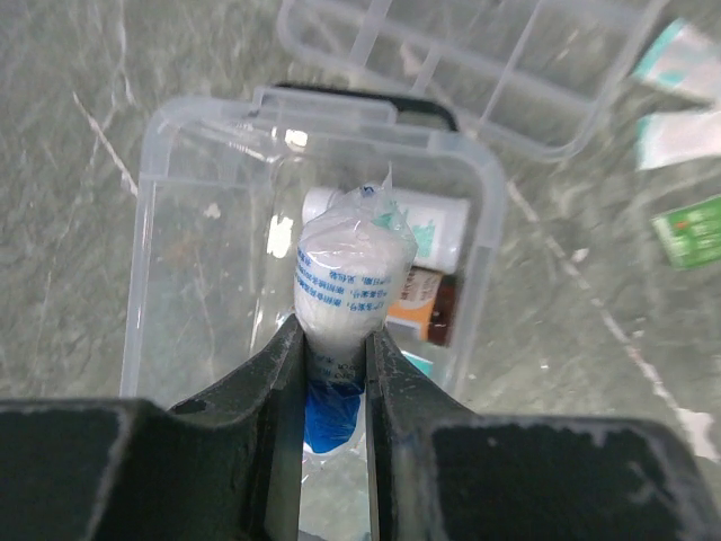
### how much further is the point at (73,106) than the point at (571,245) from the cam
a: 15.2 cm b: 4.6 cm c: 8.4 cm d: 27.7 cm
c

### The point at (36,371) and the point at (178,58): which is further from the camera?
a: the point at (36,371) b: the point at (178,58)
a

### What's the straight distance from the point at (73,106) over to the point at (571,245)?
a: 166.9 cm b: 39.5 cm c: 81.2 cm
b

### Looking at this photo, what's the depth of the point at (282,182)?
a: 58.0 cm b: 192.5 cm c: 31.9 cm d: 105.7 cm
c

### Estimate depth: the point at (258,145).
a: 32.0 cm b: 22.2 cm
a

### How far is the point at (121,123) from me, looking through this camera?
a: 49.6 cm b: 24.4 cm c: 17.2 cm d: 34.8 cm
d

